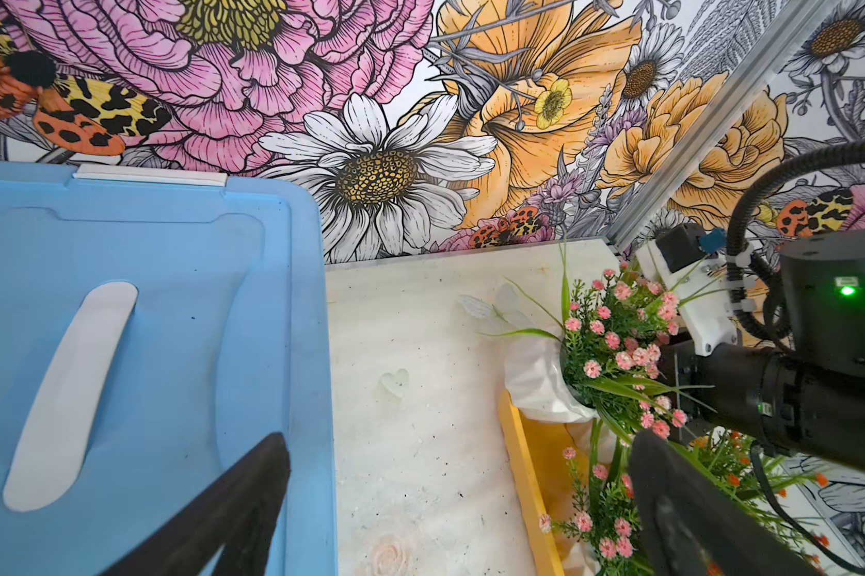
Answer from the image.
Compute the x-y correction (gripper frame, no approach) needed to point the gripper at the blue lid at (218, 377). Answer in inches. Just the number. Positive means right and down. (-5.7, 2.5)
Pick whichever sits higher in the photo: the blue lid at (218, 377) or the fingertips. the blue lid at (218, 377)
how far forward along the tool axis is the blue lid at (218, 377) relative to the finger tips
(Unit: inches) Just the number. 3.5
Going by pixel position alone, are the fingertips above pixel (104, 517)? yes
